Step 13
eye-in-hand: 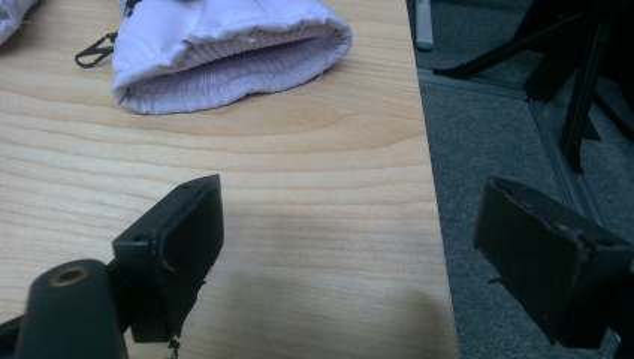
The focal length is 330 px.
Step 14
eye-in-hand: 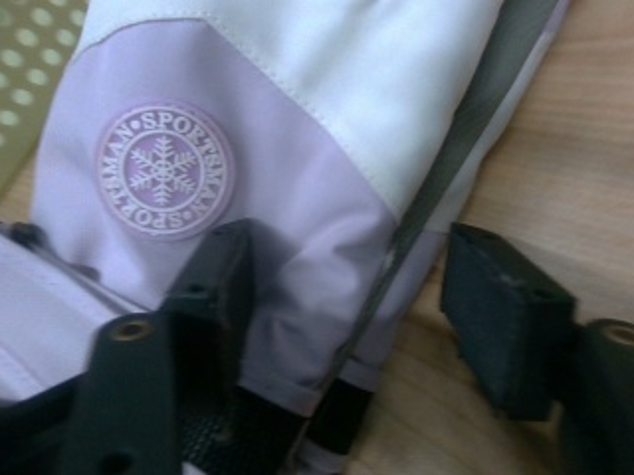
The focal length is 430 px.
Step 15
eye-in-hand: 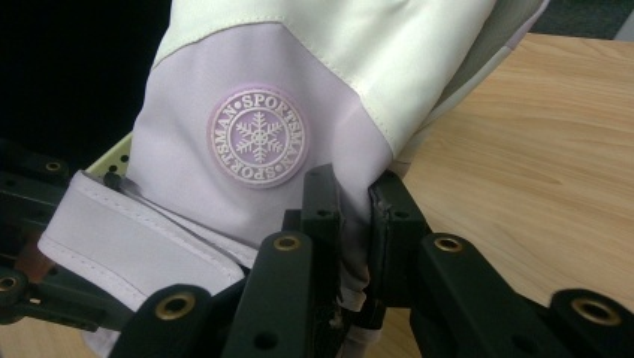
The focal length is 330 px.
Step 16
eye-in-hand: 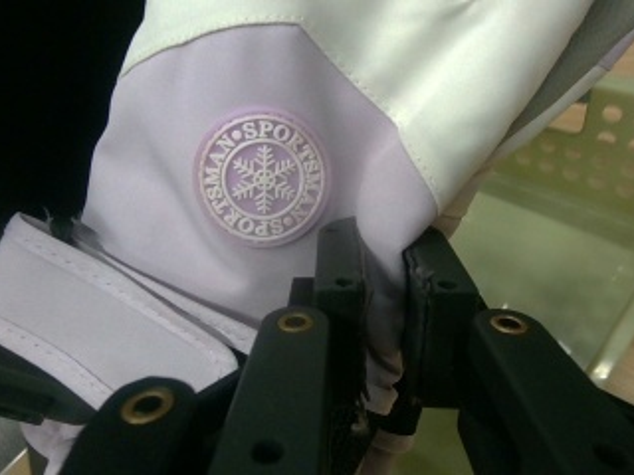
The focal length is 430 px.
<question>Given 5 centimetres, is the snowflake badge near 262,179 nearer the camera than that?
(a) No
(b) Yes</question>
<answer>a</answer>
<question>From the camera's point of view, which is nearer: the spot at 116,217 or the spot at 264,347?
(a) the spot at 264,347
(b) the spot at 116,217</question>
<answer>a</answer>
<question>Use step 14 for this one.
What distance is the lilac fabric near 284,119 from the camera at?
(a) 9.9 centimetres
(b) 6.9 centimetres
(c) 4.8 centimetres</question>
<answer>a</answer>
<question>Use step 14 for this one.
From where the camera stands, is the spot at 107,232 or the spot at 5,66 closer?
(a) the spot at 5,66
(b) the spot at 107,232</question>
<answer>b</answer>
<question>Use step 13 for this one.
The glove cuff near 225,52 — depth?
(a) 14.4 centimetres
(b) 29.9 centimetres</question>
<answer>a</answer>
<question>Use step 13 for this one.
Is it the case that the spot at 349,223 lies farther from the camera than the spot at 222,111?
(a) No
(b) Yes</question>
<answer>a</answer>
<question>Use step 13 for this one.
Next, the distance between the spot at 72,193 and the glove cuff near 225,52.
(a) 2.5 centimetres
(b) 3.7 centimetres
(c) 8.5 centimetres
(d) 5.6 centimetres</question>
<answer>c</answer>
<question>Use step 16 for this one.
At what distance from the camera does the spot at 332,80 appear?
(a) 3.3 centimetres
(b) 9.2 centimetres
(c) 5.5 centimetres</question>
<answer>b</answer>
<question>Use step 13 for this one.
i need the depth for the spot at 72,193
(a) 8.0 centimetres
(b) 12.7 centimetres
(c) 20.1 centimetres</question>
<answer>b</answer>
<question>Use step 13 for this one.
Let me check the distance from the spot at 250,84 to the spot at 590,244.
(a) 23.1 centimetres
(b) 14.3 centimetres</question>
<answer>b</answer>
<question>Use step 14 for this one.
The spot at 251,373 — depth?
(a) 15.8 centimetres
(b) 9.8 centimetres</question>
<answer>b</answer>
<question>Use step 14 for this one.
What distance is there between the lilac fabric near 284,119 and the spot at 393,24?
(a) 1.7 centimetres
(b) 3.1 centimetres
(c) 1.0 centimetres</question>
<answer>b</answer>
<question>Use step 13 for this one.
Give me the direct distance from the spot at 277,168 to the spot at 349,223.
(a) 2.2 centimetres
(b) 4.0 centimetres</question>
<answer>b</answer>
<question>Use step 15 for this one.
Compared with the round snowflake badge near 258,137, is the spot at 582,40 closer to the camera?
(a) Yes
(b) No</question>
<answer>b</answer>
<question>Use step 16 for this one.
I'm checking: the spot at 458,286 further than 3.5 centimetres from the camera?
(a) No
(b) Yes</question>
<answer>b</answer>
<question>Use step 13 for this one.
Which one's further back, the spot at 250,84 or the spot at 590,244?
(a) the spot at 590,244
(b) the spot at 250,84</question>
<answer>b</answer>
